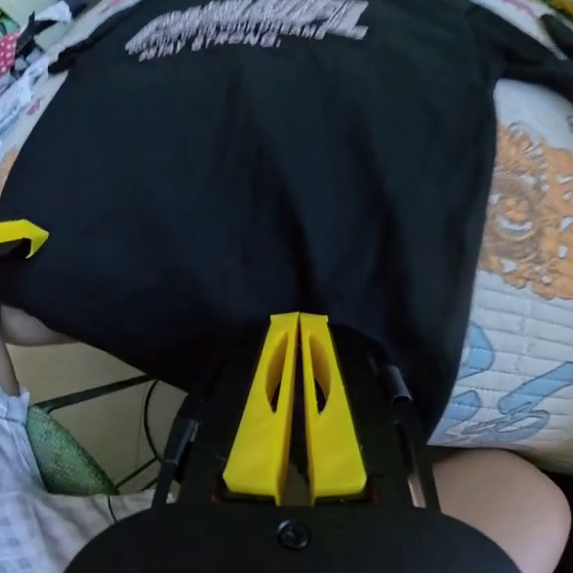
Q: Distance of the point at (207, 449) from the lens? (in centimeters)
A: 6.1cm.
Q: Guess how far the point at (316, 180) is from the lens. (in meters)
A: 0.171m.
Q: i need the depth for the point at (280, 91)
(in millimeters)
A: 190mm.
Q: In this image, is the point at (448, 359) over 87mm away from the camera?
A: Yes.
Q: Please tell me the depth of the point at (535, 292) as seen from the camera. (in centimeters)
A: 13.6cm.
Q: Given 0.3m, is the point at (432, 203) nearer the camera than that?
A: Yes.
